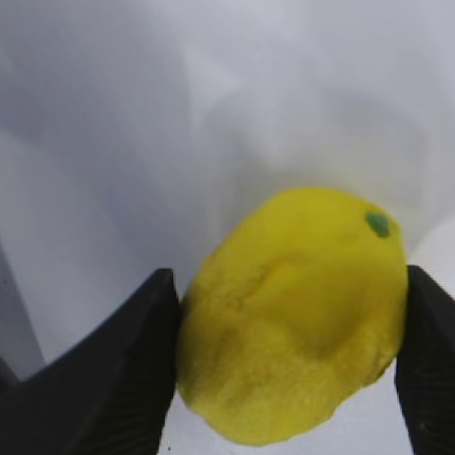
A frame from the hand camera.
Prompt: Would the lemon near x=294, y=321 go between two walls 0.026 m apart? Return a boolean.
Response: false

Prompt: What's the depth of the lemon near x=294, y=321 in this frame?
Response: 0.101 m

